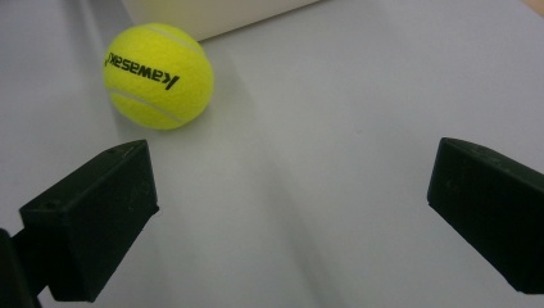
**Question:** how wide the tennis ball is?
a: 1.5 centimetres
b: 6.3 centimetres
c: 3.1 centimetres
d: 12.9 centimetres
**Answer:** b

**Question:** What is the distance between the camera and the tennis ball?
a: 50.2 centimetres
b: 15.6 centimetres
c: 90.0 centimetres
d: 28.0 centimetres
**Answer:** b

